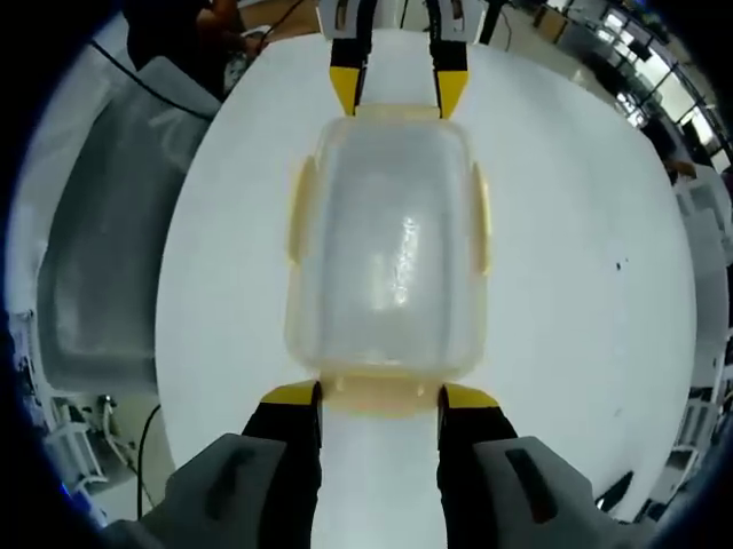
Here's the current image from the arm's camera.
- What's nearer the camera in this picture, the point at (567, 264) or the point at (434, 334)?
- the point at (434, 334)
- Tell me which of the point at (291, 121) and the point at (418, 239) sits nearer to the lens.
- the point at (418, 239)
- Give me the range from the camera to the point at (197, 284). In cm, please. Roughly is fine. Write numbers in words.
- twenty centimetres
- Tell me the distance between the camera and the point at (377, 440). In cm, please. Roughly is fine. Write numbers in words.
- eighteen centimetres
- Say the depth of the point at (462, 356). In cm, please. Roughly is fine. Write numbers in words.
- eighteen centimetres
